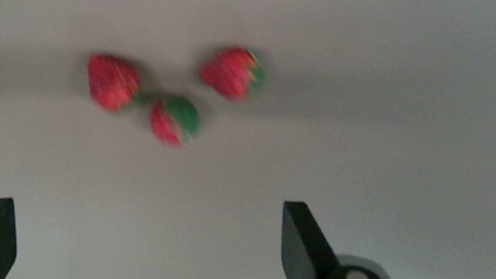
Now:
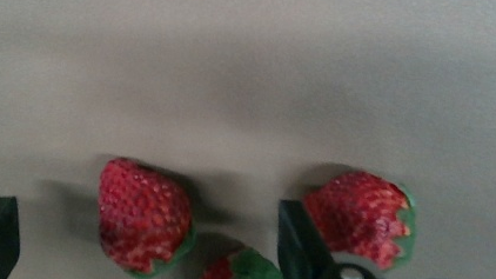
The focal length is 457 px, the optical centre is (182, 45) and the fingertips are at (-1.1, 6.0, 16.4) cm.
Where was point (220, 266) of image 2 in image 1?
[158, 107]
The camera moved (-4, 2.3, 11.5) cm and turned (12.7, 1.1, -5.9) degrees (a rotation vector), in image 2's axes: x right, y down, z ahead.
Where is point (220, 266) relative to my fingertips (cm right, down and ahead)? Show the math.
Match in image 1: (158, 107)
Lens distortion: small
With the camera's turn undone = (158, 107) rotated by (-12.7, -1.1, 5.9) degrees = (136, 212)
Shift in x = 136 - 220 = -84 px
Pixels from centre = 136 - 182 = -46 px
Depth = (focal length * move right - pixels from centre * move ahead) / shift = (457 * (-4) - (-46) * 11.5) / (-84) = (-1828 - (-529)) / (-84) = -1299 / (-84) = 15.5 cm
Right of the camera = (x - centre x) * depth / focal length = (220 - 182) * 15.5 / 457 = 1.3 cm
Down from the camera = (y - centre y) * depth / focal length = (266 - 45) * 15.5 / 457 = 7.5 cm
From the fingertips = (right, down, depth) - fingertips = (1.3, 7.5, 15.5) - (-1.1, 6.0, 16.4) = (2.4, 1.5, -0.9) cm
Would closing now pinch that exact spot? maybe
